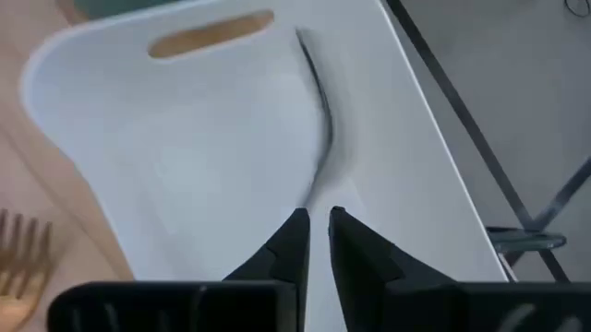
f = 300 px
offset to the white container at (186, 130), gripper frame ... 7.3 centimeters to the left, 1.5 centimeters up, 7.5 centimeters forward.
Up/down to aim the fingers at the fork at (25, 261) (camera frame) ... Down.
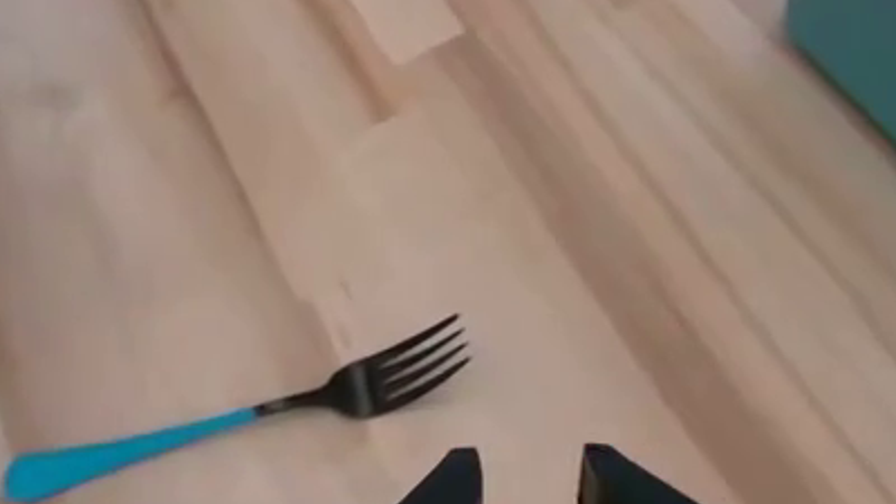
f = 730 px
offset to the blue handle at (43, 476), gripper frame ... 18.7 centimeters to the left, 9.9 centimeters down, 16.5 centimeters forward.
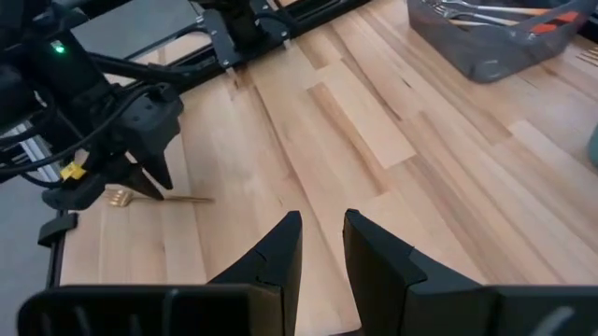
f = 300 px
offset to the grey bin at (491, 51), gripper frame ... 21.1 centimeters to the right, 6.1 centimeters up, 27.2 centimeters forward.
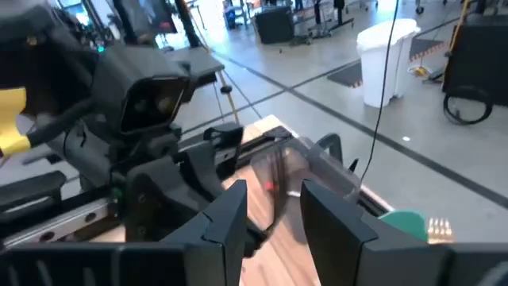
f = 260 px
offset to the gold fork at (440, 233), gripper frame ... 24.1 centimeters to the right, 17.6 centimeters down, 18.2 centimeters forward.
